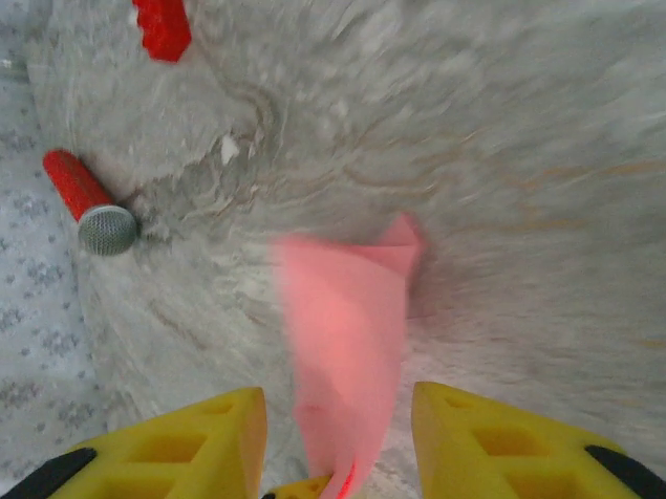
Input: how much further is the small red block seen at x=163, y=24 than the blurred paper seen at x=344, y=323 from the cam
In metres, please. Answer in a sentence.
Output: My estimate is 0.061 meters.
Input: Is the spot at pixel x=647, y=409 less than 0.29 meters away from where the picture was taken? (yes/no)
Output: yes
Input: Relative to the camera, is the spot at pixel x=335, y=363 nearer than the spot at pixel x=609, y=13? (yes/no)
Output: no
